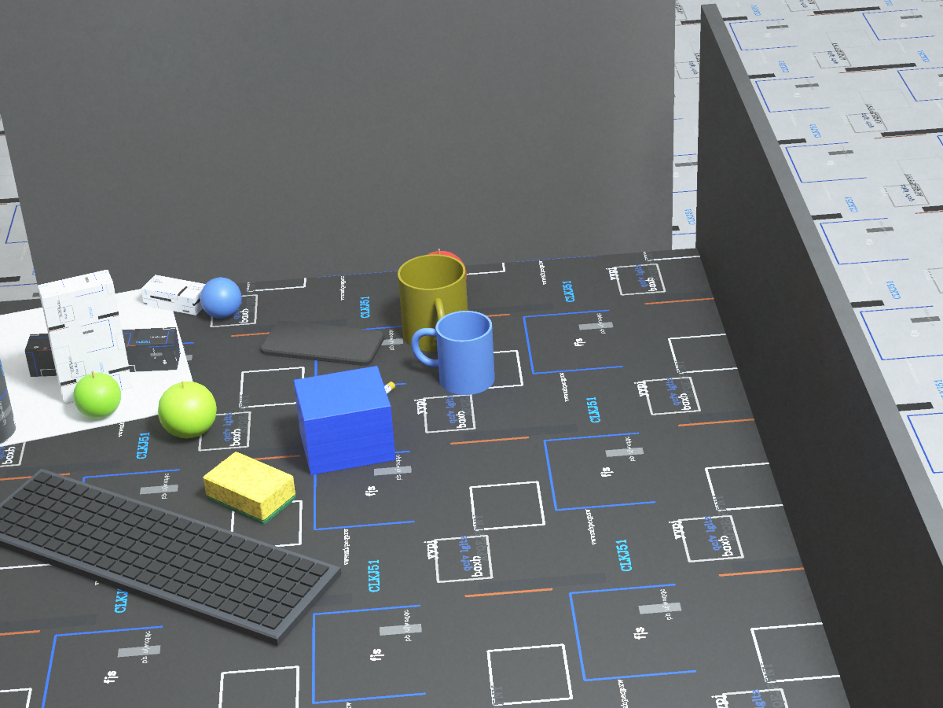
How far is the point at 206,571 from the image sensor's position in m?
2.05

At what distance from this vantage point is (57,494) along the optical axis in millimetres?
2183

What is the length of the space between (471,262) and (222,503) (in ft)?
3.08

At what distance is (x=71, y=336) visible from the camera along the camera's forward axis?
91.19 inches

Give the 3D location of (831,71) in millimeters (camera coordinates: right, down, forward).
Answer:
(939, -736, 4752)

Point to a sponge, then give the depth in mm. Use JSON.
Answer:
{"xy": [249, 488], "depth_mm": 2144}

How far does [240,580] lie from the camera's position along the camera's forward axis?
203.5cm

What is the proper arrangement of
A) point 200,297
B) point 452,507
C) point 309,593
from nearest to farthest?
point 309,593 < point 452,507 < point 200,297

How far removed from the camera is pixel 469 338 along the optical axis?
2.38 metres

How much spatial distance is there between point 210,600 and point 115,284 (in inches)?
42.59

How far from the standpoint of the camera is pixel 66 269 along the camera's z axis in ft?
9.70

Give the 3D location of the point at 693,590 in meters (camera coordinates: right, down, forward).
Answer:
(0.245, 0.261, 2.010)

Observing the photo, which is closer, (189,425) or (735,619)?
(735,619)

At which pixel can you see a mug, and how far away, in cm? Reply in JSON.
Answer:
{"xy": [461, 352], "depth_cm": 230.4}

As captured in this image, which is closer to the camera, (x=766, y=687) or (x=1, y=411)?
(x=766, y=687)

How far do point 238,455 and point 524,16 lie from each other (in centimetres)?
92.3

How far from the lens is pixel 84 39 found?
2737mm

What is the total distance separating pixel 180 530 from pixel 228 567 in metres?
0.09

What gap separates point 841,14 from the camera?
5.05m
